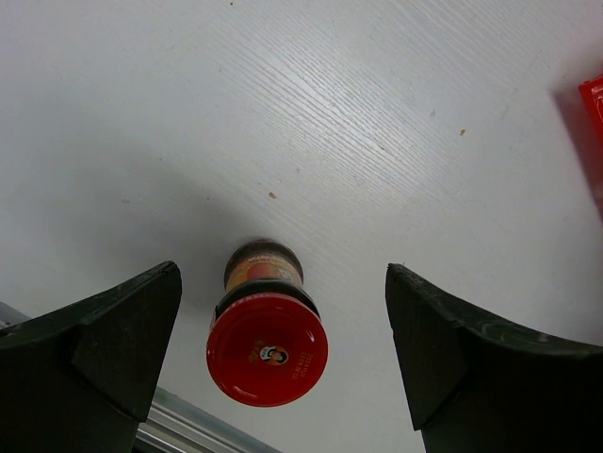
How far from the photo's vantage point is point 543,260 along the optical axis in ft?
1.16

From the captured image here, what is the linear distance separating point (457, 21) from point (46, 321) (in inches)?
13.44

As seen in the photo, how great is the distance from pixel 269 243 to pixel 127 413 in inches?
8.16

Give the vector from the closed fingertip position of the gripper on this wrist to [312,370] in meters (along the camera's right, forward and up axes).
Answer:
(0.015, 0.054, -0.060)

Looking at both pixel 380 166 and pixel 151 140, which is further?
pixel 380 166

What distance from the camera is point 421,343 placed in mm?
106

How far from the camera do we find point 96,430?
8.9 cm

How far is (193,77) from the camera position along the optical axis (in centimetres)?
28.7

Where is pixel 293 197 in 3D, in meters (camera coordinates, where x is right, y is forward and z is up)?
(-0.001, 0.316, 0.027)

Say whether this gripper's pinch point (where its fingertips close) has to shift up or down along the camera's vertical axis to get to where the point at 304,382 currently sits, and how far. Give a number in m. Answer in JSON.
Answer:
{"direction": "down", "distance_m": 0.068}

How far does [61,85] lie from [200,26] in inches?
4.52

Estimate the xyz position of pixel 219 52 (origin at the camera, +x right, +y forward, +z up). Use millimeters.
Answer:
(-58, 285, 137)

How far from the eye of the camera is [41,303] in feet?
1.03

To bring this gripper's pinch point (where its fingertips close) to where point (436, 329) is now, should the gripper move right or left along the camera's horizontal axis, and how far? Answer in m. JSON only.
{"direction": "right", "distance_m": 0.042}

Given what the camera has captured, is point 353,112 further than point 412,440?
No

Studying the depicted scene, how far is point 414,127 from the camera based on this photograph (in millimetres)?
312

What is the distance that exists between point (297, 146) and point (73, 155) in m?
0.18

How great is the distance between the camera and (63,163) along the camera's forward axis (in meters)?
0.29

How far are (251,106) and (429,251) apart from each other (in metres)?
0.20

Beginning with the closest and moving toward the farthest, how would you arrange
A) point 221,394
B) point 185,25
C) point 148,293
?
point 148,293
point 185,25
point 221,394

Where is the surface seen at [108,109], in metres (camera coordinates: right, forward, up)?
(-0.145, 0.286, 0.094)

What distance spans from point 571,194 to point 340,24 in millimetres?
262

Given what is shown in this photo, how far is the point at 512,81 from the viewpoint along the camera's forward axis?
12.26 inches

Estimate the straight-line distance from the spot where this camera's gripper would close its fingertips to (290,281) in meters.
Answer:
0.07

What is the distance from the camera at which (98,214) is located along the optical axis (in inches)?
11.94

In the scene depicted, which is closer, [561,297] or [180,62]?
[180,62]

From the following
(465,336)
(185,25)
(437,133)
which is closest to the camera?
(465,336)
